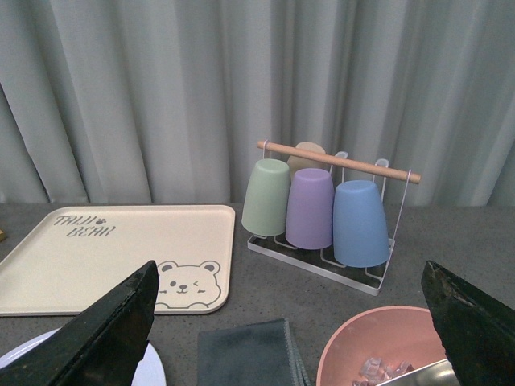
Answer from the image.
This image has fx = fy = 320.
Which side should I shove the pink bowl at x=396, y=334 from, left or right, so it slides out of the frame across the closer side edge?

left

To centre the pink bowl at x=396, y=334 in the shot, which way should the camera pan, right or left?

right

